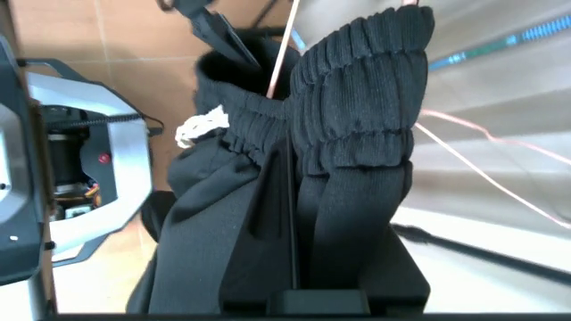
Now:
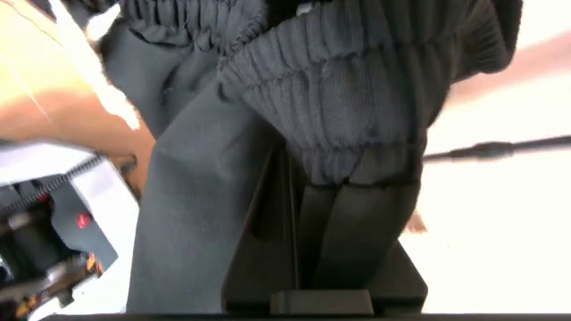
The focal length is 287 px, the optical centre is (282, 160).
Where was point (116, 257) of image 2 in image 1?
[115, 198]
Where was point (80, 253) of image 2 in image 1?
[89, 180]
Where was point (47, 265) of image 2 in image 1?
[61, 179]
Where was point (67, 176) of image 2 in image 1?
[107, 119]
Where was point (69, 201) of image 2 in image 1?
[100, 138]
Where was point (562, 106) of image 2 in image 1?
[482, 227]
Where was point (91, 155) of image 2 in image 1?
[132, 111]
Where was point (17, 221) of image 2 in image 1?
[56, 136]
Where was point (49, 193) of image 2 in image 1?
[88, 126]
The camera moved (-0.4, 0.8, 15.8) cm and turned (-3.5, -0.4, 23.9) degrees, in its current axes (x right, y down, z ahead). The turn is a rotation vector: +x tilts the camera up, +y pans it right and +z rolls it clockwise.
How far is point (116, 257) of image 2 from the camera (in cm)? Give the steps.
Same point in image 1: (115, 198)
Lens distortion: small
With the camera's turn undone = (115, 198) rotated by (3.5, 0.4, -23.9) degrees = (145, 243)
Disparity in x = 145 - 116 = 29 px
Pixels from centre = 145 - 282 = -137 px
Depth = (focal length * move right - pixels from centre * move ahead) / disparity = (287 * (-0.4) - (-137) * 15.8) / 29 = (-114.8 - (-2164.6)) / 29 = 2049.8 / 29 = 70.7 cm
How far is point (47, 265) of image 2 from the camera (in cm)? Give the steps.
Same point in image 1: (61, 179)
Lens distortion: small
With the camera's turn undone = (61, 179) rotated by (3.5, 0.4, -23.9) degrees = (89, 248)
Disparity in x = 89 - 47 = 42 px
Pixels from centre = 89 - 282 = -193 px
Depth = (focal length * move right - pixels from centre * move ahead) / disparity = (287 * (-0.4) - (-193) * 15.8) / 42 = (-114.8 - (-3049.4)) / 42 = 2934.6 / 42 = 69.9 cm
